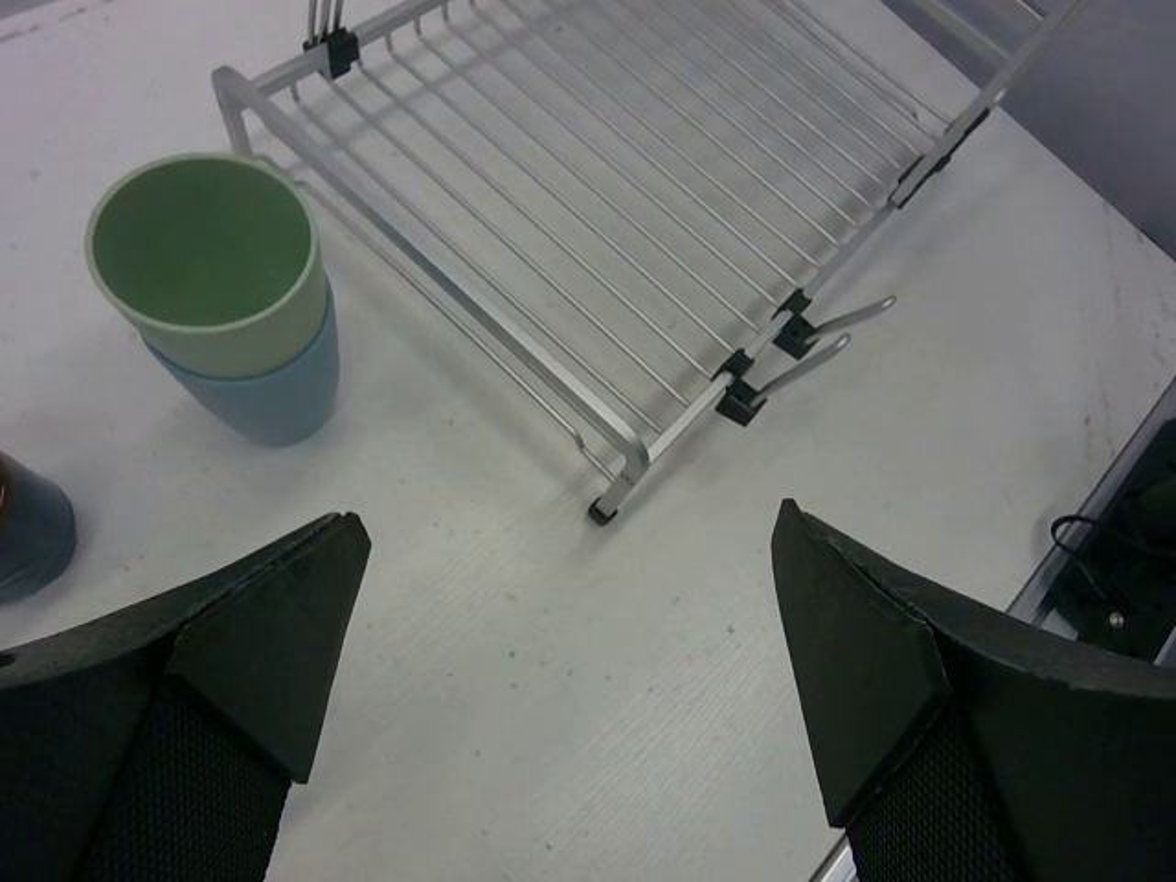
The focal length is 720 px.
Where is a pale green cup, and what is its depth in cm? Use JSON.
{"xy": [203, 243], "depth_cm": 30.5}
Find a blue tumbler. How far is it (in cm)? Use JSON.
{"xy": [39, 537], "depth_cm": 31.5}
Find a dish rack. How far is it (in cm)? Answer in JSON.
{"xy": [621, 188], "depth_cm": 50.3}
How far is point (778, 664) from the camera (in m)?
0.404
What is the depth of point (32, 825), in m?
0.064
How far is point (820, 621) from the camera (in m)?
0.119
